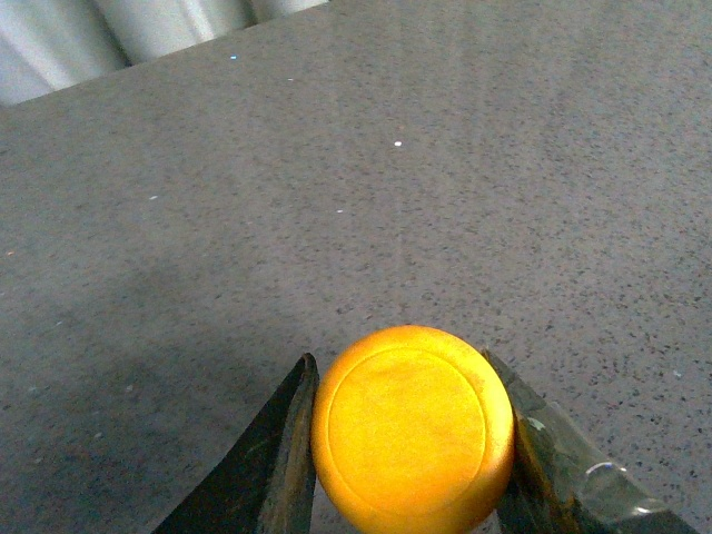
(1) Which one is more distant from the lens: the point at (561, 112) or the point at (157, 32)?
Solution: The point at (157, 32)
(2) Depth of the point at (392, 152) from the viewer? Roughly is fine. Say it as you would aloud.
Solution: Thirty-three centimetres
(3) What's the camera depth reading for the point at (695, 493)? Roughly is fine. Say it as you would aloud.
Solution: Twenty centimetres
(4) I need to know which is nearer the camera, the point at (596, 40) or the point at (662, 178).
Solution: The point at (662, 178)
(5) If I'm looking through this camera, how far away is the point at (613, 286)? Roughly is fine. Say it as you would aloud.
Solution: Twenty-six centimetres
